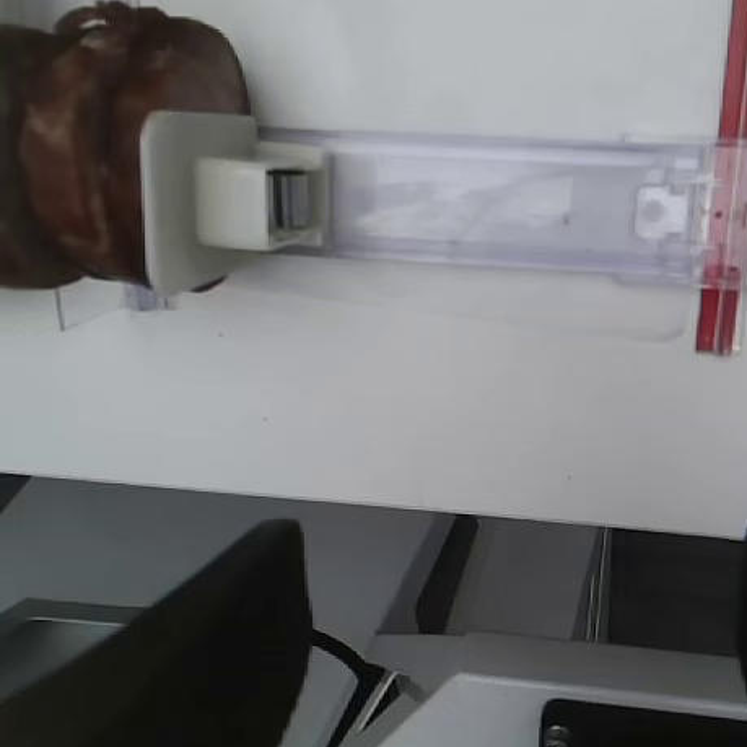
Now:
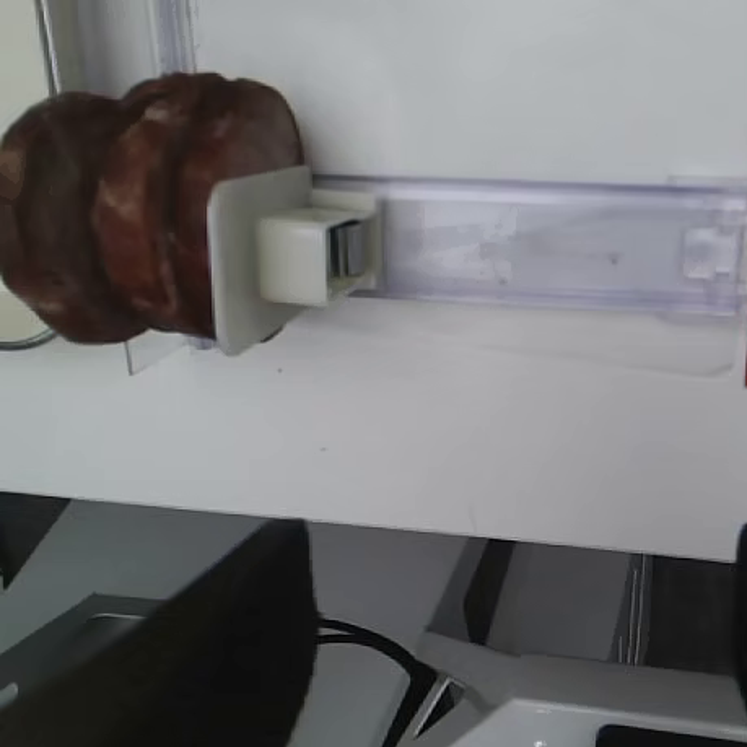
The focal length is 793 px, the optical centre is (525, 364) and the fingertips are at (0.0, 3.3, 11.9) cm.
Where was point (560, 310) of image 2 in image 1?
[511, 271]
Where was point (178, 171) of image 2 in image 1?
[113, 102]
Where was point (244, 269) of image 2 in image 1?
[180, 209]
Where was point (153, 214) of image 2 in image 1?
[84, 142]
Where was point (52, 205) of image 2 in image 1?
out of view
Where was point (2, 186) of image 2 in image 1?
out of view
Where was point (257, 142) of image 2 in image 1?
[199, 80]
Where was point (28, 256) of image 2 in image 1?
out of view
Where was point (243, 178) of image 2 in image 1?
[180, 111]
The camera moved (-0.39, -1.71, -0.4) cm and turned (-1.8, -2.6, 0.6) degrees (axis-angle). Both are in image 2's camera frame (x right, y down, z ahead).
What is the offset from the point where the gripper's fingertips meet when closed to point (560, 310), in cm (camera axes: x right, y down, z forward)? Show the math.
Same point in image 1: (511, 271)
Lens distortion: small
Without the rotation = (511, 271) rotated by (1.8, 2.6, -0.6) degrees = (546, 246)
Disparity in y = 246 - 310 = -64 px
Pixels from centre = 246 - 364 = -118 px
Depth = (focal length * move down - pixels from centre * move ahead) / disparity = (793 * (-1.71) - (-118) * (-0.4)) / (-64) = (-1356.03 - 47.2) / (-64) = -1403.23 / (-64) = 21.9 cm
Right of the camera = (x - centre x) * depth / focal length = (560 - 525) * 21.9 / 793 = 1.0 cm
Down from the camera = (y - centre y) * depth / focal length = (310 - 364) * 21.9 / 793 = -1.5 cm
From the fingertips = (right, down, depth) - fingertips = (1.0, -1.5, 21.9) - (0.0, 3.3, 11.9) = (1.0, -4.8, 10.0) cm
Is that point where the fingertips would close? no
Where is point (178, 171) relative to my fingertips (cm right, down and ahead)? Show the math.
Same point in image 1: (113, 102)
Lens distortion: small
Without the rotation = (113, 102) rotated by (1.8, 2.6, -0.6) degrees = (151, 84)
Disparity in y = 84 - 171 = -87 px
Pixels from centre = 84 - 364 = -280 px
Depth = (focal length * move down - pixels from centre * move ahead) / disparity = (793 * (-1.71) - (-280) * (-0.4)) / (-87) = (-1356.03 - 112) / (-87) = -1468.03 / (-87) = 16.9 cm
Right of the camera = (x - centre x) * depth / focal length = (178 - 525) * 16.9 / 793 = -7.4 cm
Down from the camera = (y - centre y) * depth / focal length = (171 - 364) * 16.9 / 793 = -4.1 cm
From the fingertips = (right, down, depth) - fingertips = (-7.4, -4.1, 16.9) - (0.0, 3.3, 11.9) = (-7.4, -7.4, 5.0) cm
Is that point where the fingertips would close? no
